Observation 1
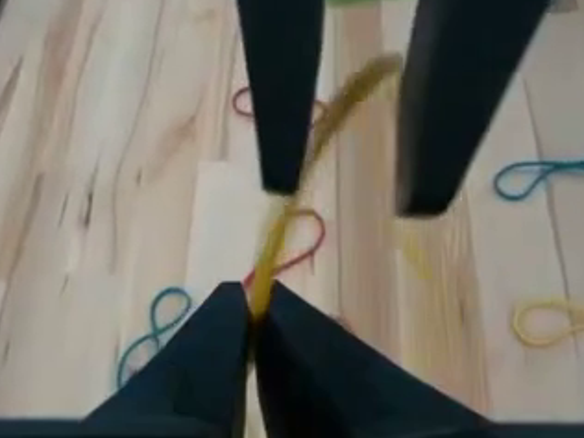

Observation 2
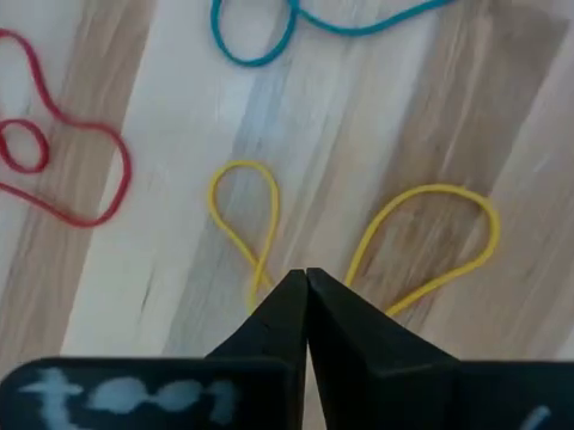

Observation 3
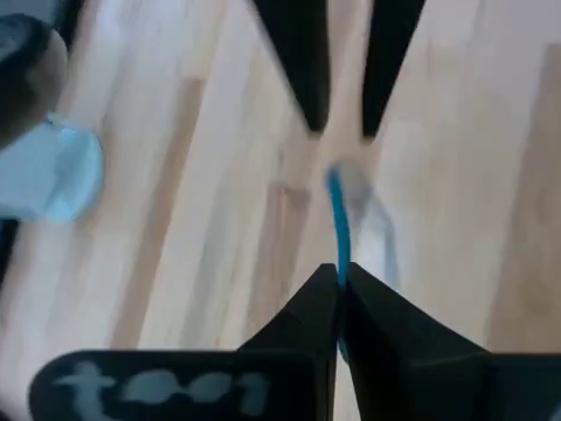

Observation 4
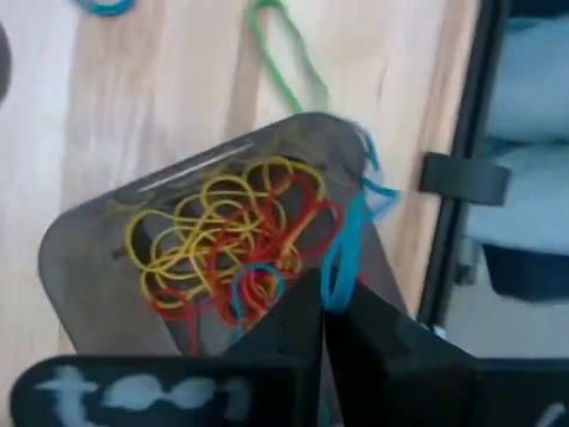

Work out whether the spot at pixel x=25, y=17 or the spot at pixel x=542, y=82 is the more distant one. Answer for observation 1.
The spot at pixel x=25, y=17.
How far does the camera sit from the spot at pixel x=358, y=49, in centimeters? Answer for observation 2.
12.9 centimetres.
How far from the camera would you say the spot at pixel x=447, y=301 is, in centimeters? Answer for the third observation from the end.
13.6 centimetres.
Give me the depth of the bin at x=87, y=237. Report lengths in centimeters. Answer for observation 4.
22.5 centimetres.
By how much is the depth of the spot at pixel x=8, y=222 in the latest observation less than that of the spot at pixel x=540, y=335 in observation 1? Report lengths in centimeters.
12.4 centimetres.
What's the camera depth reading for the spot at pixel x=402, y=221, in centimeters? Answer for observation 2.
13.5 centimetres.
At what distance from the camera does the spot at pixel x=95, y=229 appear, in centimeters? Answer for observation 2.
15.2 centimetres.
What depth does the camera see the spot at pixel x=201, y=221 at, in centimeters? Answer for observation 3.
32.8 centimetres.
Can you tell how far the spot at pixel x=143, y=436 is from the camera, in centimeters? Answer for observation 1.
3.5 centimetres.
